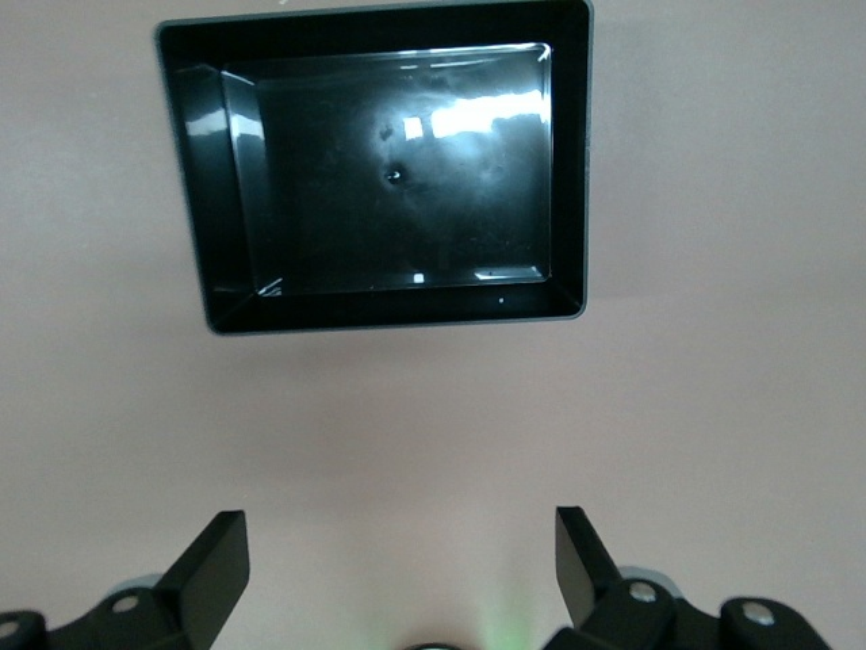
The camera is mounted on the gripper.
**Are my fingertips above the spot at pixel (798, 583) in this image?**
yes

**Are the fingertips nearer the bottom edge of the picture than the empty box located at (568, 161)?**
yes

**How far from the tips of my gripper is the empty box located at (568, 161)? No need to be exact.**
37 centimetres

